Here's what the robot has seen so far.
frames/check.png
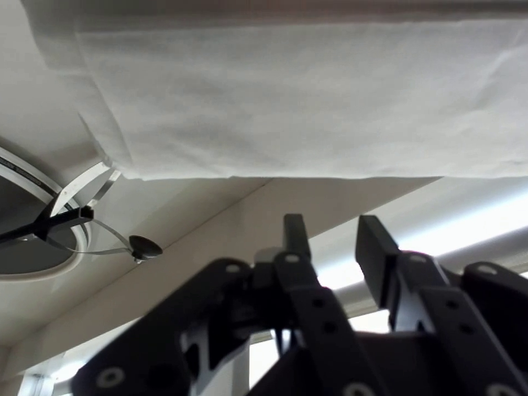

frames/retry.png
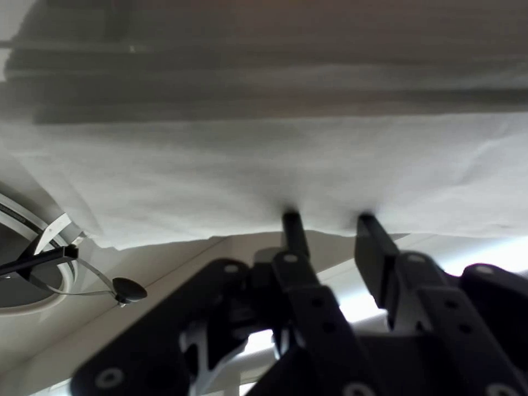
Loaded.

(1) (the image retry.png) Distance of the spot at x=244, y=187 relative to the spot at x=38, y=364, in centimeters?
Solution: 107.8
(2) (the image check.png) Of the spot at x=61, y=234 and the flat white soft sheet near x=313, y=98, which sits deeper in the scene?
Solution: spot at x=61, y=234
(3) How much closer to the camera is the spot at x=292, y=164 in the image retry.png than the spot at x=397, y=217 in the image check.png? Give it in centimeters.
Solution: 26.6
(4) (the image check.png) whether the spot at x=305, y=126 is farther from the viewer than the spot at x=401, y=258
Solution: Yes
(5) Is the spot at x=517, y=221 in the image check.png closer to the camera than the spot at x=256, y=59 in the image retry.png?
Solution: No
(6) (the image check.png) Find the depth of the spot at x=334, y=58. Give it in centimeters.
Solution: 12.6
